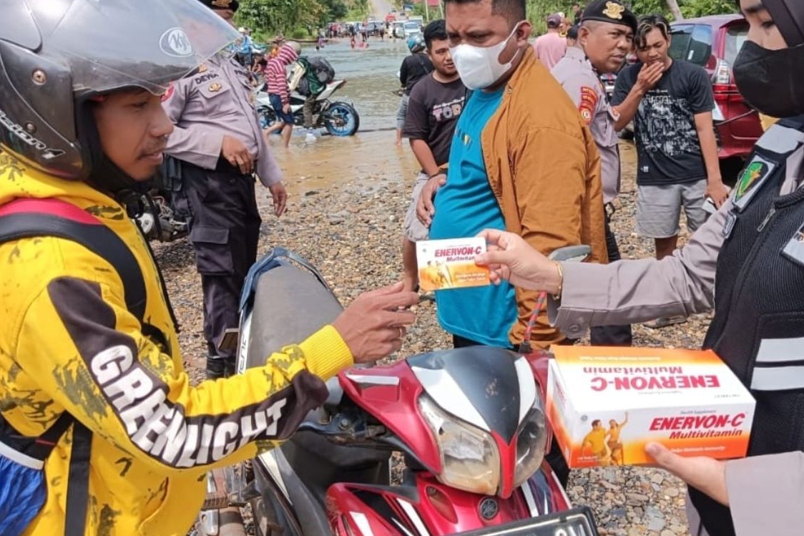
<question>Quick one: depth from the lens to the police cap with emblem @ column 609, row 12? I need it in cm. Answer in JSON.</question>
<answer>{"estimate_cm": 314.1}</answer>
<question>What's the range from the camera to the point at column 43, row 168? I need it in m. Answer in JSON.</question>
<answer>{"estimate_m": 1.402}</answer>
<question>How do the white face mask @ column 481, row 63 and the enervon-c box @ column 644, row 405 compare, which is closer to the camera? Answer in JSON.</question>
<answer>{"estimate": "enervon-c box"}</answer>
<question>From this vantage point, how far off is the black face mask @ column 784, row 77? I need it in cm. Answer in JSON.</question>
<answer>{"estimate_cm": 138.2}</answer>
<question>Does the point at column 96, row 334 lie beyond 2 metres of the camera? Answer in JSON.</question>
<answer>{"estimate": false}</answer>
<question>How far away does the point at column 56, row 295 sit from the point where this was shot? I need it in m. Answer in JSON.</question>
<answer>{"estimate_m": 1.309}</answer>
